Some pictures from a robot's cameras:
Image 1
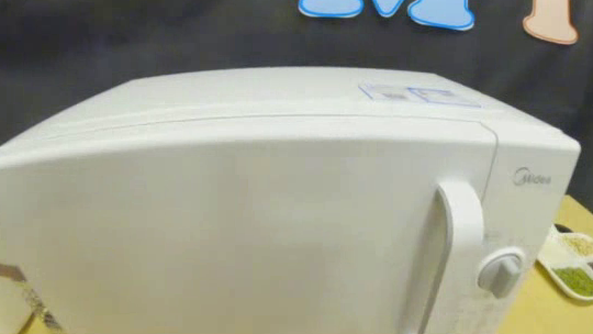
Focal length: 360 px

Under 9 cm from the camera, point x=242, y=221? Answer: Nope.
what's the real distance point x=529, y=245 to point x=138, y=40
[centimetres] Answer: 71.8
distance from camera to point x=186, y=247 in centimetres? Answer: 21.8
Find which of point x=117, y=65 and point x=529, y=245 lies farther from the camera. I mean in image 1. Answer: point x=117, y=65
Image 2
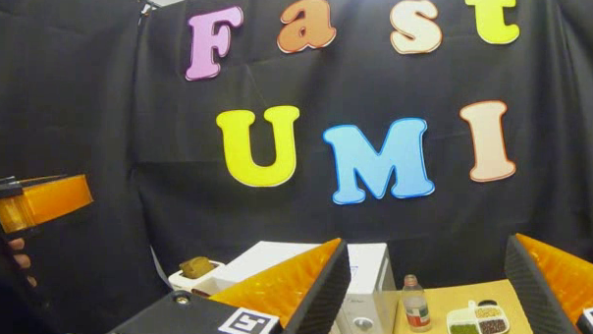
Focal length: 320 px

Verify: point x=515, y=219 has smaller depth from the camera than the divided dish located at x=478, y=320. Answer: Nope.
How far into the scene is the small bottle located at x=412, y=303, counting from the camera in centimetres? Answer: 65.8
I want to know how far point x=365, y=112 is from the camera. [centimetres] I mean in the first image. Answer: 21.6
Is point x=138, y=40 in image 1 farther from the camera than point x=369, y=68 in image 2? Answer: Nope.
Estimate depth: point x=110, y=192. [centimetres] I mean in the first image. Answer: 20.1
